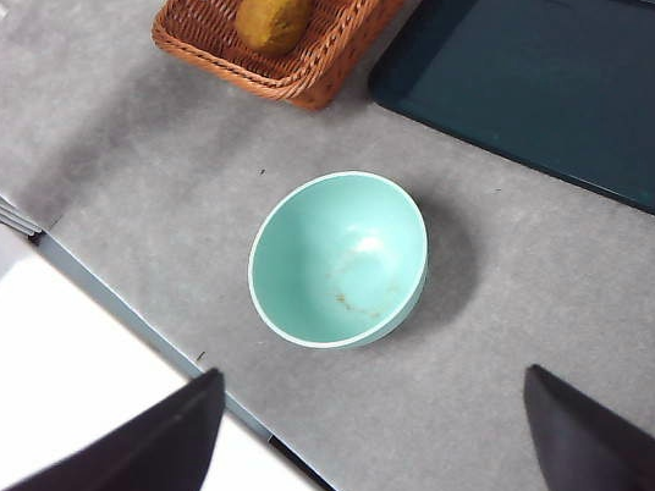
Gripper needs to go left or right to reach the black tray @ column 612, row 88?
Right.
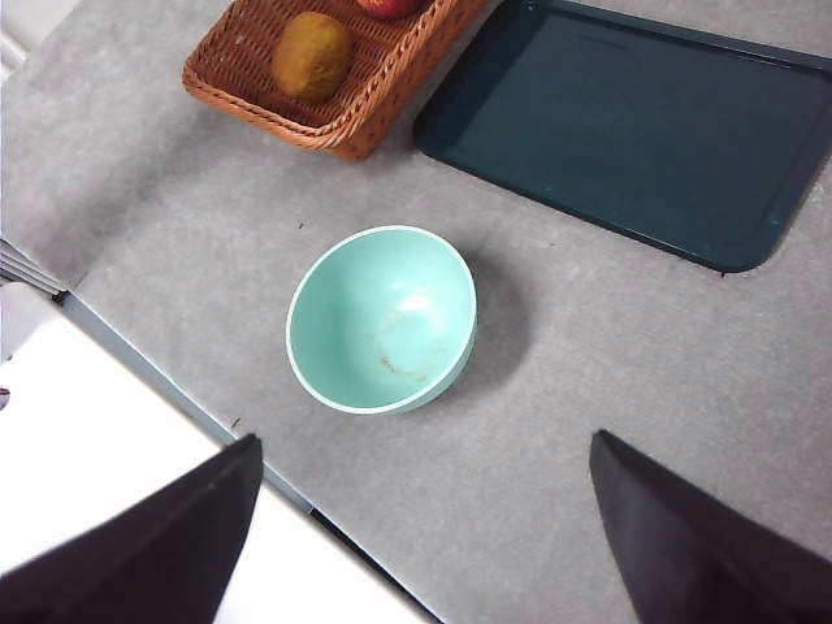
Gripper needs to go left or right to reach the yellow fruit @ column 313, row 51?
Left.
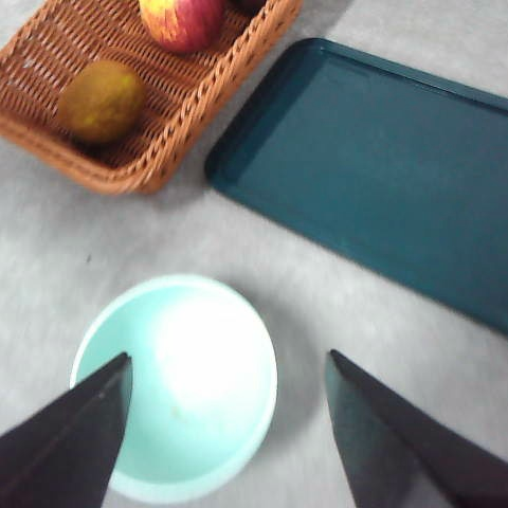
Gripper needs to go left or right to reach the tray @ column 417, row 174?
Right.
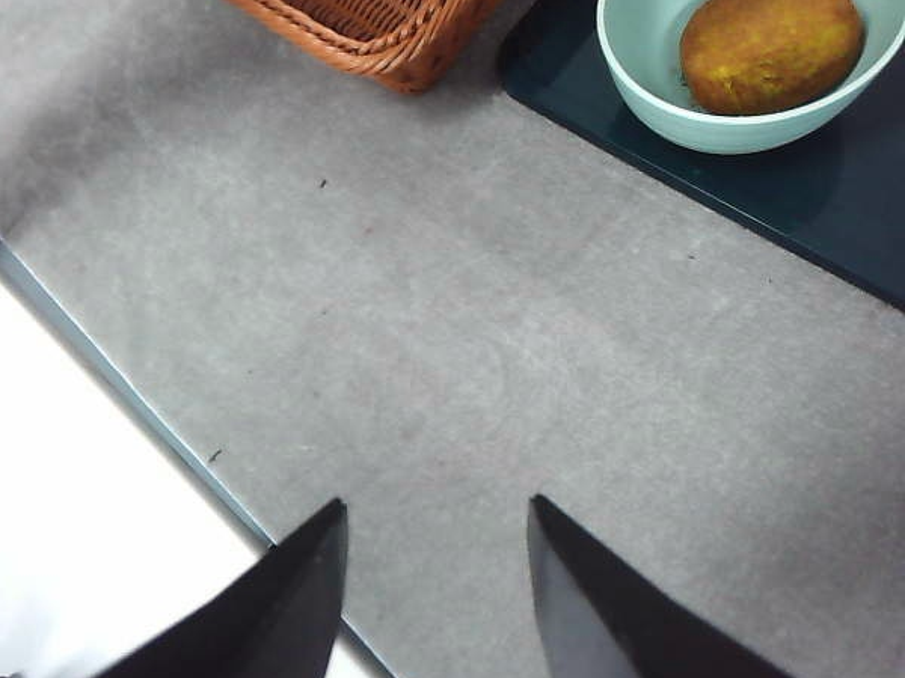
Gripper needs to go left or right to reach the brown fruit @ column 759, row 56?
Right.
